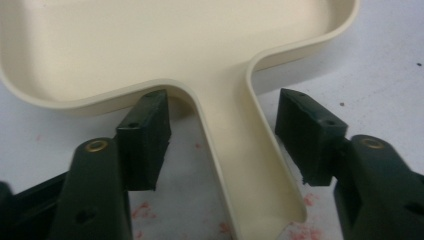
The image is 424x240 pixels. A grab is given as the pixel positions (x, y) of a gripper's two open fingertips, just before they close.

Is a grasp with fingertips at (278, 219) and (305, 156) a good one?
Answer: No

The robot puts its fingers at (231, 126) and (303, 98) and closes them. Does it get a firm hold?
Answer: No

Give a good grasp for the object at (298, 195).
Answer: [[270, 202], [320, 182]]

